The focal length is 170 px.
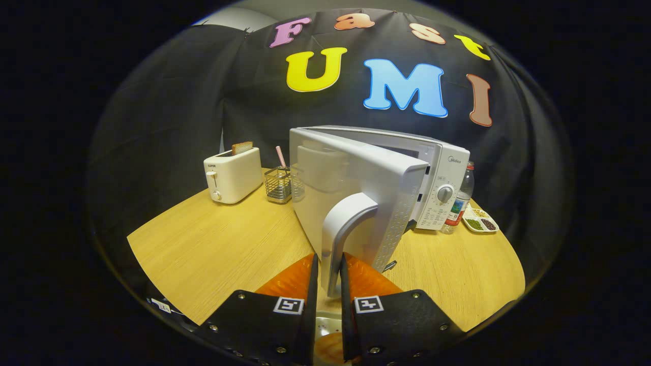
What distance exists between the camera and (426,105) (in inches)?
19.57

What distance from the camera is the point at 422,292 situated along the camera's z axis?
0.064m

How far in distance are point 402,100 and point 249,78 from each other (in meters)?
0.813

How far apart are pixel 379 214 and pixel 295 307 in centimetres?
9.2

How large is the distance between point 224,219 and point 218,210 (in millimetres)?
72

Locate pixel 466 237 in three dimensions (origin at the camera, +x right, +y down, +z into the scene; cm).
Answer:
(37.6, 15.0, 32.5)

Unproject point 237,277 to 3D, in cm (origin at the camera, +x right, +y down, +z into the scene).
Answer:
(-17.1, 18.6, 23.2)

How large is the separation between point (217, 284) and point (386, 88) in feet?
2.846

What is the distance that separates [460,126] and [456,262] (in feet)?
1.923

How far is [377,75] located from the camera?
0.515 m

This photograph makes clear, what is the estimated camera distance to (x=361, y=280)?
0.095 meters

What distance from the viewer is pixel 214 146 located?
78.6 cm

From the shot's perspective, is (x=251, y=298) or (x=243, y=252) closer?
(x=251, y=298)

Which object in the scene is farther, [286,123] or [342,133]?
[286,123]

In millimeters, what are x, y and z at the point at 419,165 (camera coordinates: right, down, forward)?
(61, -19, 102)

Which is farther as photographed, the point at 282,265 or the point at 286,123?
the point at 286,123

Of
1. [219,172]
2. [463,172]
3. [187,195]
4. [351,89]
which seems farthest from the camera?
[187,195]

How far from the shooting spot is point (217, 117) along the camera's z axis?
2.393ft

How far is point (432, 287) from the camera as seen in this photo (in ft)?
0.684

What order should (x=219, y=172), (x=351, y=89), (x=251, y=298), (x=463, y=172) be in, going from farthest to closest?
(x=351, y=89) → (x=219, y=172) → (x=463, y=172) → (x=251, y=298)

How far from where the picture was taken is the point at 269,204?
1.632 ft

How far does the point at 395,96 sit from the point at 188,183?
1123 mm

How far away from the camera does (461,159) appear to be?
0.845 feet
